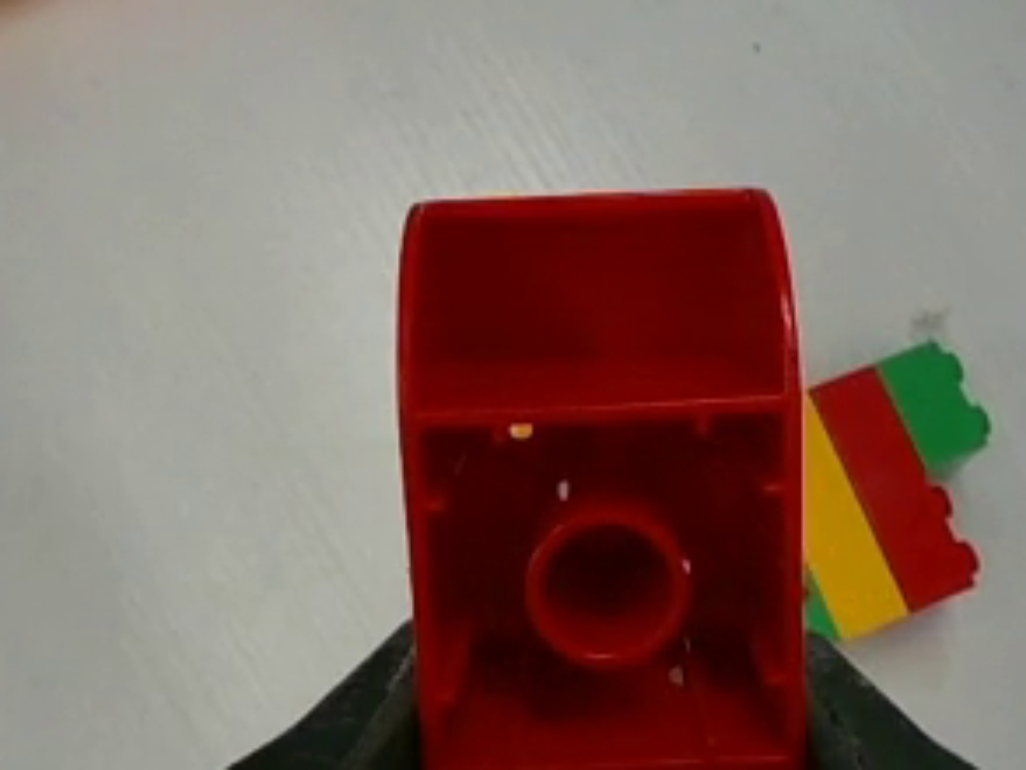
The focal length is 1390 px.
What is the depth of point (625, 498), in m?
0.110
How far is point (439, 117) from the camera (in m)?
0.400
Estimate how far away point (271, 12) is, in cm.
40.4
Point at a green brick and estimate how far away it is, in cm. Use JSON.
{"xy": [922, 379], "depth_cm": 35.9}
